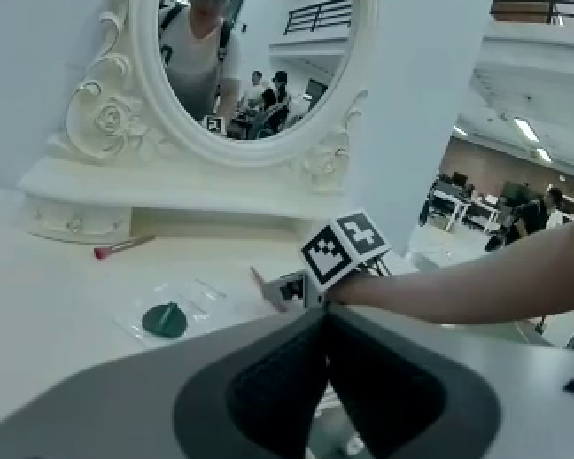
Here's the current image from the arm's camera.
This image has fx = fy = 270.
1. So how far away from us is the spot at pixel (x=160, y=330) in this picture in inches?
12.3 inches.
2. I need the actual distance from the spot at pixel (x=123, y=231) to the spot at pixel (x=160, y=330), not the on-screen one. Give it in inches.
8.2 inches.
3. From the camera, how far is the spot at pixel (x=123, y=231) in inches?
17.0 inches.
